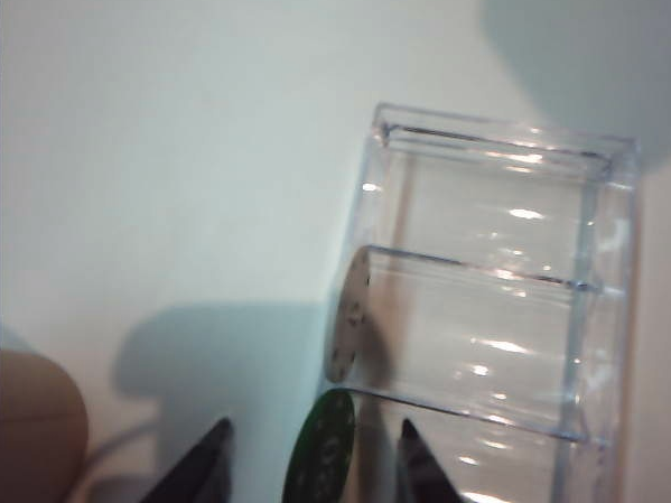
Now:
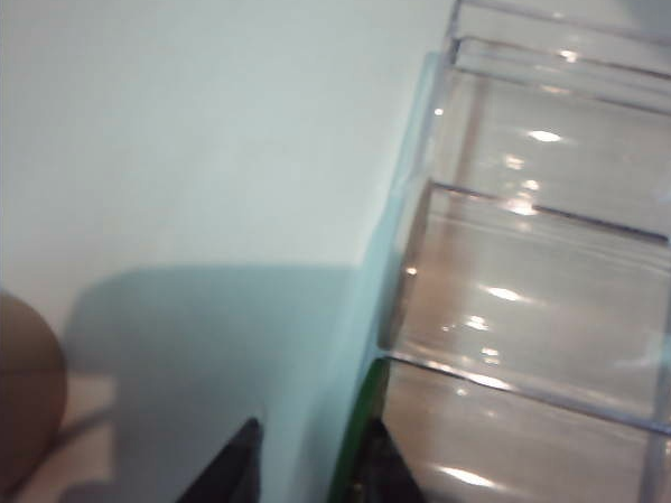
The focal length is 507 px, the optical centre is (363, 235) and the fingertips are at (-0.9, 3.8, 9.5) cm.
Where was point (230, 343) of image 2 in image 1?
[217, 377]
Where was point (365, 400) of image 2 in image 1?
[315, 422]
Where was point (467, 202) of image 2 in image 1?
[403, 256]
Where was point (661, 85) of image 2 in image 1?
[554, 157]
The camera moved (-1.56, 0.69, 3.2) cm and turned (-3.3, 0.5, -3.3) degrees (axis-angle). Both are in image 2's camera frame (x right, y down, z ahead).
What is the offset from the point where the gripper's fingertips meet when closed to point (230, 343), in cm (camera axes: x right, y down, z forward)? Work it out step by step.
Same point in image 1: (217, 377)
Lens distortion: small
Corrected for the turn = (217, 377) rotated by (3.3, -0.5, 3.3) degrees = (207, 338)
Disparity in x = 207 - 230 = -23 px
Pixels from centre = 207 - 363 = -156 px
Depth = (focal length * move right - pixels from centre * move ahead) / disparity = (507 * (-1.56) - (-156) * 3.2) / (-23) = (-790.92 - (-499.2)) / (-23) = -291.72 / (-23) = 12.7 cm
Right of the camera = (x - centre x) * depth / focal length = (230 - 363) * 12.7 / 507 = -3.3 cm
Down from the camera = (y - centre y) * depth / focal length = (343 - 235) * 12.7 / 507 = 2.7 cm
Offset = (right, down, depth) - fingertips = (-3.3, 2.7, 12.7) - (-0.9, 3.8, 9.5) = (-2.4, -1.1, 3.2) cm
Between the fingers? no
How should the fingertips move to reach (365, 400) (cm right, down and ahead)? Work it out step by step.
Same point in image 1: (315, 422)
Lens distortion: small
Corrected for the turn = (315, 422) rotated by (3.3, -0.5, 3.3) degrees = (302, 387)
Disparity in x = 302 - 365 = -63 px
Pixels from centre = 302 - 363 = -61 px
Depth = (focal length * move right - pixels from centre * move ahead) / disparity = (507 * (-1.56) - (-61) * 3.2) / (-63) = (-790.92 - (-195.2)) / (-63) = -595.72 / (-63) = 9.5 cm
Right of the camera = (x - centre x) * depth / focal length = (365 - 363) * 9.5 / 507 = 0.0 cm
Down from the camera = (y - centre y) * depth / focal length = (400 - 235) * 9.5 / 507 = 3.1 cm
Offset = (right, down, depth) - fingertips = (0.0, 3.1, 9.5) - (-0.9, 3.8, 9.5) = (0.9, -0.7, 0.0) cm
Between the fingers? yes
